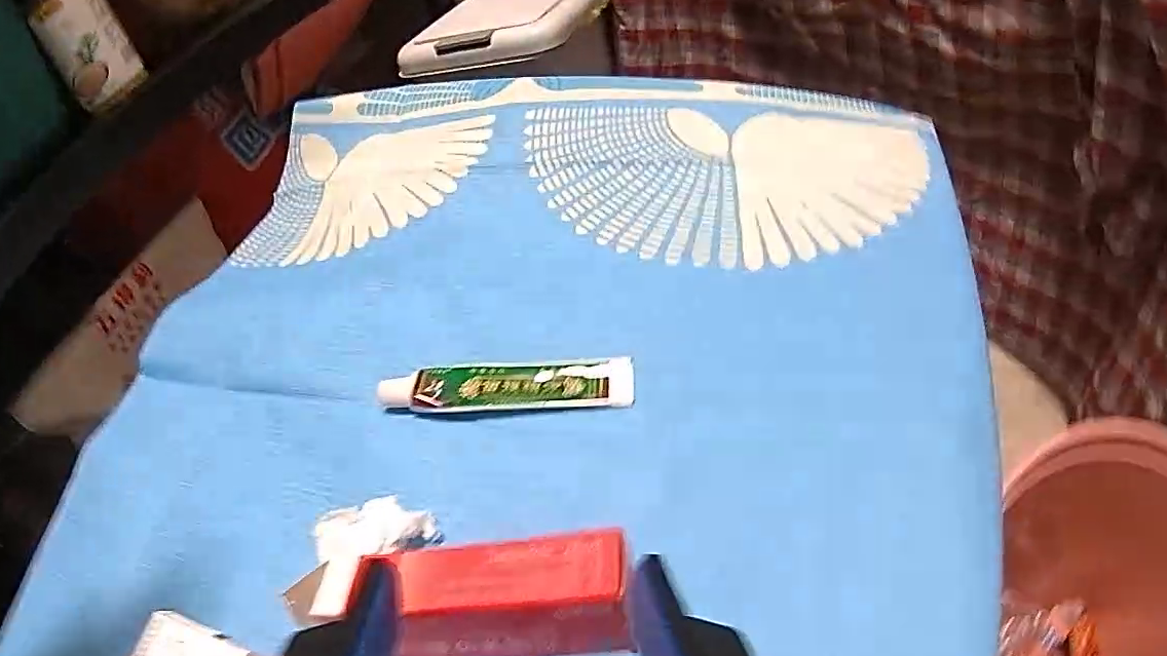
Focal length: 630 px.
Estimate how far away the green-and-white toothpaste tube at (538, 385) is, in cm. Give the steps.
Actual size ≈ 11.6 cm
Endpoints: (377, 392), (632, 381)
Size in the image = √((632 - 377)² + (392 - 381)²) = 255 px
Depth = focal length · actual size / size in the image = 630 · 11.6 / 255 = 28.7 cm
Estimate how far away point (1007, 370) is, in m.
0.542
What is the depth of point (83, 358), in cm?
42.8
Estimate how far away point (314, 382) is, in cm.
31.8
